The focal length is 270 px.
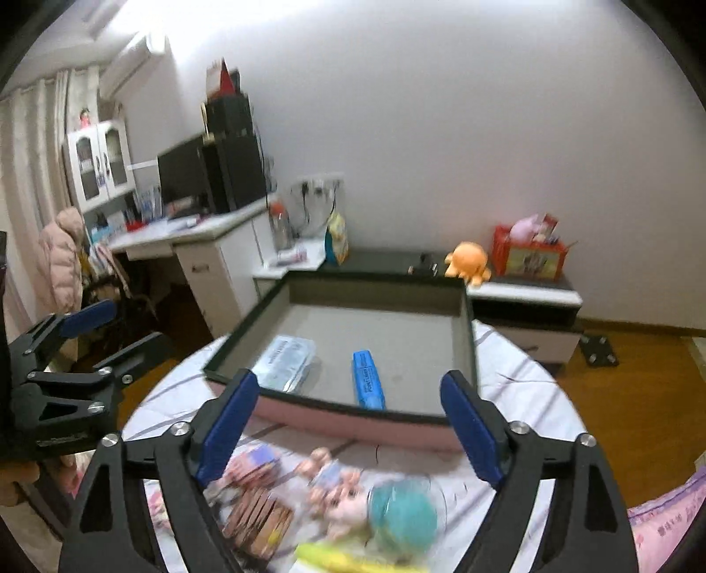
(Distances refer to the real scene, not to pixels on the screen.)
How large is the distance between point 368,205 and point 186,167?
1.08 meters

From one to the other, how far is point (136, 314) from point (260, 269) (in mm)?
1029

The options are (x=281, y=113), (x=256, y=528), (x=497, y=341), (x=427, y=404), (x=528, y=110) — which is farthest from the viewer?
(x=281, y=113)

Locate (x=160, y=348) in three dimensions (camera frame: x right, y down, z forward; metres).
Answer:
(-0.104, 0.026, 0.125)

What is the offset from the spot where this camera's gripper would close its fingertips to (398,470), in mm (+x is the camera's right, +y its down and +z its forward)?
(45, 115, 79)

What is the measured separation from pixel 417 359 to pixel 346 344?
95mm

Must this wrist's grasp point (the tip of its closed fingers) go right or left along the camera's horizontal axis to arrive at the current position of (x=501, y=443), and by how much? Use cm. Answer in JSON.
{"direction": "right", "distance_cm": 4.4}

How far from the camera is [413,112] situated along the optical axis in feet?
3.14

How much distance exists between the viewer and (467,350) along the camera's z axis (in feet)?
0.89

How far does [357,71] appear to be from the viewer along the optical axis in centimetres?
90.0

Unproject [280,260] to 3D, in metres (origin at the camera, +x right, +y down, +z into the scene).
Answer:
(-0.322, -0.203, 1.276)

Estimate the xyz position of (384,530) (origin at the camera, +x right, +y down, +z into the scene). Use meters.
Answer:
(0.027, 0.164, 0.143)

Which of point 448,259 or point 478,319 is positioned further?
point 448,259

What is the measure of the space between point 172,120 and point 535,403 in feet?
7.23

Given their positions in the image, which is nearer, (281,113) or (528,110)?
(528,110)

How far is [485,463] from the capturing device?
0.06 m

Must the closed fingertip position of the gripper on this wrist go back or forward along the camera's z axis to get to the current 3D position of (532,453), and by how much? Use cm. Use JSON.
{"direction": "back", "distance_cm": 7.3}

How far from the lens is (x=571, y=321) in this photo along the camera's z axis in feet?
2.85

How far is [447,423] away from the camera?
191mm

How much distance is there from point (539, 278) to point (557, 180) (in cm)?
49.4

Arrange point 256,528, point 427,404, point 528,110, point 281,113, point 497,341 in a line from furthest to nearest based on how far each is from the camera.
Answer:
point 281,113 > point 528,110 > point 497,341 > point 427,404 > point 256,528

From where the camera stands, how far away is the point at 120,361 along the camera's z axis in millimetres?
100

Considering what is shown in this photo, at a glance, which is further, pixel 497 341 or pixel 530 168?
pixel 530 168

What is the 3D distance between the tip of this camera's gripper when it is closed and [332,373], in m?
0.20

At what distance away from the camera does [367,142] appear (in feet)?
3.60

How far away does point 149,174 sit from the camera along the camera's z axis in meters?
1.56

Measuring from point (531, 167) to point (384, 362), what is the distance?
1.20 metres
